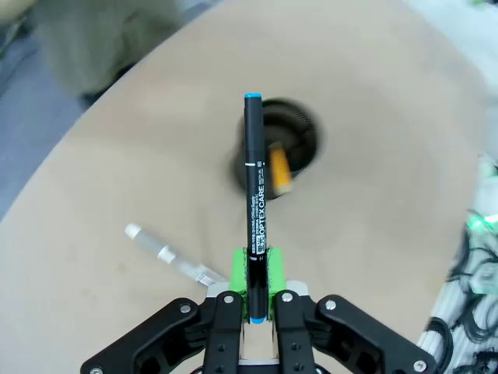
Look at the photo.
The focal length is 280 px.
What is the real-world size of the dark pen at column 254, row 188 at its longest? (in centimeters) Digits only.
11.7
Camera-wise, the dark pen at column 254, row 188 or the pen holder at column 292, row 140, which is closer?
dark pen
